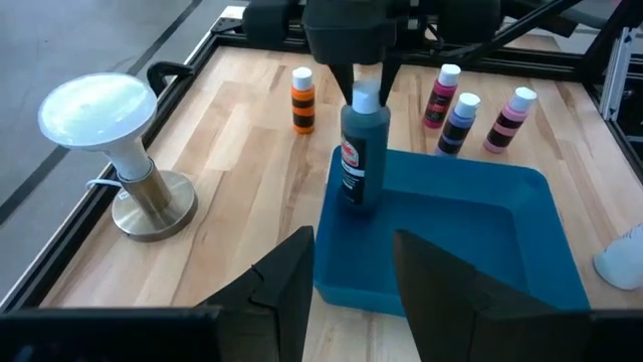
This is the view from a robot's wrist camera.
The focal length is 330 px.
gripper nearer the dark blue bottle @ x=361, y=160 vs the teal tray @ x=472, y=217:
dark blue bottle
